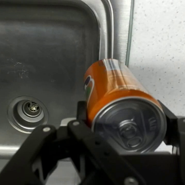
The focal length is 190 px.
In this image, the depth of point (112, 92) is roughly 5.3 inches.
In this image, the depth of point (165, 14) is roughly 11.6 inches.
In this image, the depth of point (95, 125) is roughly 5.4 inches.
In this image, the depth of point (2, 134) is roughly 21.1 inches.
